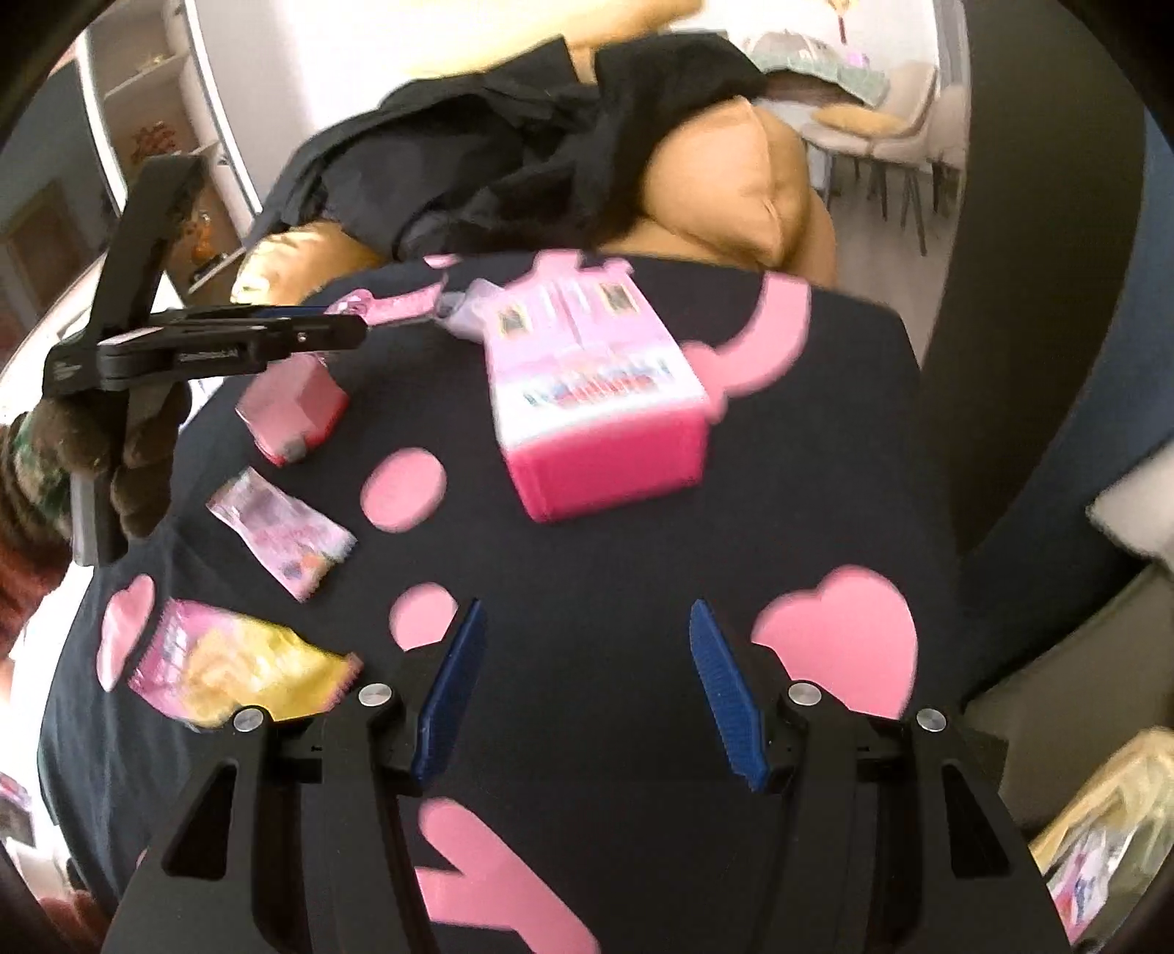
### Let's figure out how wide the pink toy case at (601, 405) is. Give it in inches. Answer in JSON.
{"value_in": 3}

### What is the true 3D distance from the black table cloth at (588, 759) to the pink toy case at (601, 405) in inches? Answer in JSON.
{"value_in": 5}

